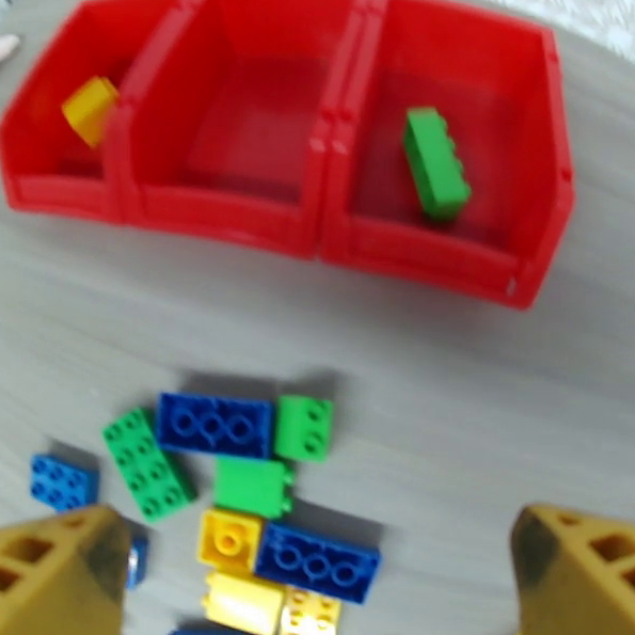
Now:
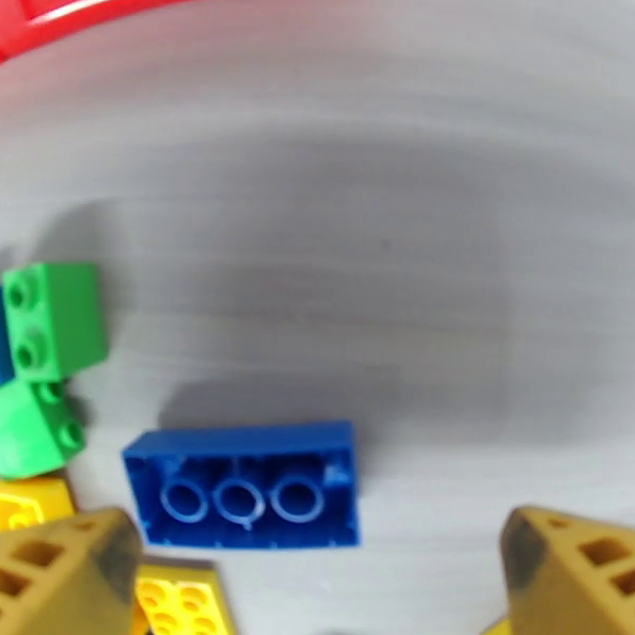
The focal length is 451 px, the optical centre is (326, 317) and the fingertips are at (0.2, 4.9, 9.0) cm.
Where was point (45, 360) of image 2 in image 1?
[321, 455]
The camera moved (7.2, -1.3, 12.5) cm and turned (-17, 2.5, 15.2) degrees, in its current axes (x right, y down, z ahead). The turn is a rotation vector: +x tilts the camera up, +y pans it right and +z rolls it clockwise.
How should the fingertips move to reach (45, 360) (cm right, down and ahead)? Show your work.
In image 1: (321, 455)
Lens distortion: too large to triangulate
Depth ≈ 10.1 cm
Right of the camera ≈ -7.5 cm
Down from the camera ≈ 1.1 cm
Offset = (right, down, depth) - fingertips = (-7.5, 1.1, 10.1) - (0.2, 4.9, 9.0) = (-7.7, -3.8, 1.1) cm
Would the fingertips close on that exact spot? no
